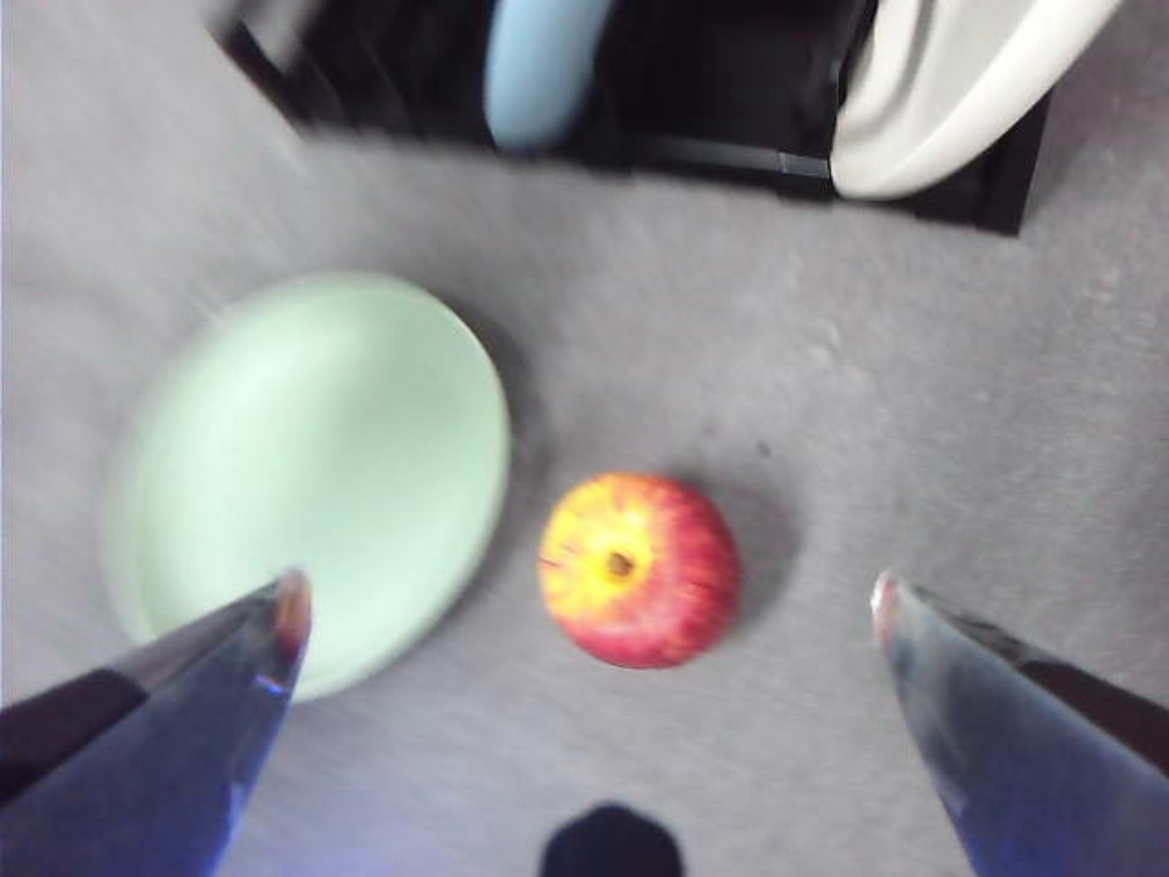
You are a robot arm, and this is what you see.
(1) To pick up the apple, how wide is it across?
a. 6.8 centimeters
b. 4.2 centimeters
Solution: a. 6.8 centimeters
